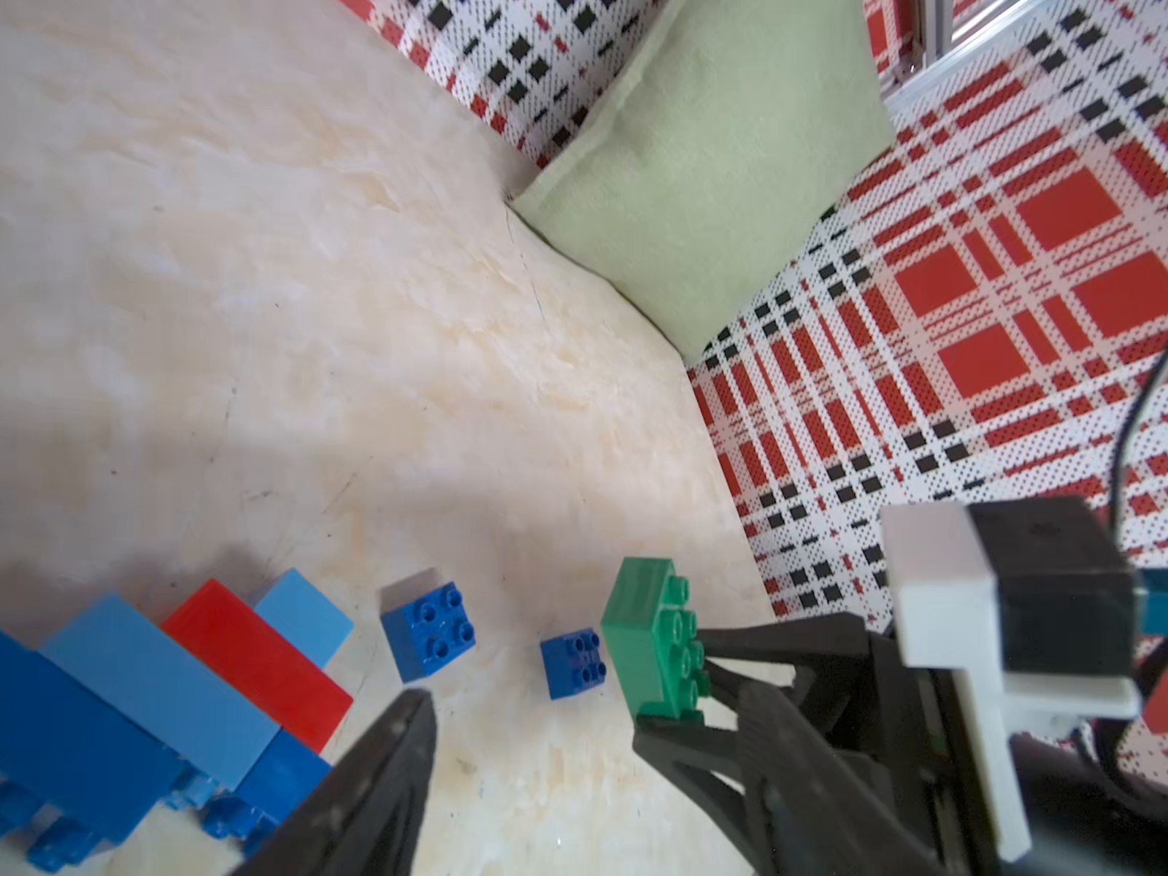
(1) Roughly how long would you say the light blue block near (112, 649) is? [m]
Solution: 0.062 m
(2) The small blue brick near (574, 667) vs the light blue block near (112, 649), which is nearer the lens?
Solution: the light blue block
